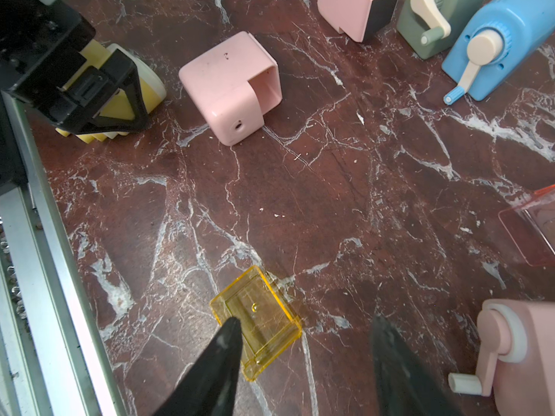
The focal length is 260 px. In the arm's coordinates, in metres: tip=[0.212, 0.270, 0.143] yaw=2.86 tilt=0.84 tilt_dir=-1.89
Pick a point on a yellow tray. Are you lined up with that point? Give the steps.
Yellow tray: at (257, 321)
Where the gripper would land if lowered vertically: (299, 310)
Offset right in the image ≈ -0.035 m
Offset up in the image ≈ -0.008 m
Image right, in the arm's axes = (cos(yaw), sin(yaw)) = (cos(2.86), sin(2.86)) = (-0.961, 0.278)
Image up, in the arm's axes = (-sin(yaw), cos(yaw)) = (-0.278, -0.961)
Move = offset right × image right + offset up × image up = -0.035 × (-0.961, 0.278) + (-0.008) × (-0.278, -0.961) = (0.036, -0.002) m
Goal = tip + move = (0.212, 0.270) + (0.036, -0.002) = (0.248, 0.268) m
Distance to move = √(0.036² + (-0.002)²) = 0.036 m
Lined up (within 0.02 m)? 0.036 ≥ 0.02, so no
